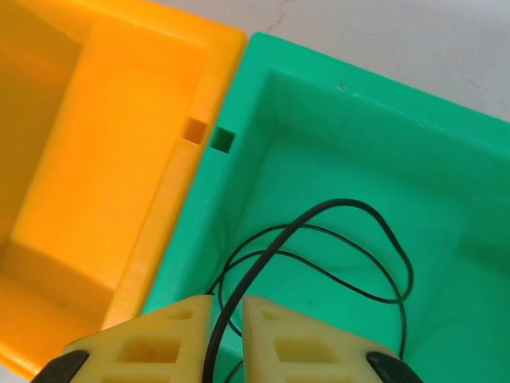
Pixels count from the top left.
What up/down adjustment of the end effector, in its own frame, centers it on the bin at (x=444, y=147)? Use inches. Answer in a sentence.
In the gripper's frame, the bin at (x=444, y=147) sits relative to its pointing line, up or down, at 1.3 inches up.

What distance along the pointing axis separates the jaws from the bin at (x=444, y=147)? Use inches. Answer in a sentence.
To be level with the bin at (x=444, y=147), the gripper must still advance 1.4 inches.

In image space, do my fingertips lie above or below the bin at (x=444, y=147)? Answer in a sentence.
The fingertips appear below the bin at (x=444, y=147) in the photo.

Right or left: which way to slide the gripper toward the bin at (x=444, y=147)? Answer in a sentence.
To center on the bin at (x=444, y=147), the arm must translate right.

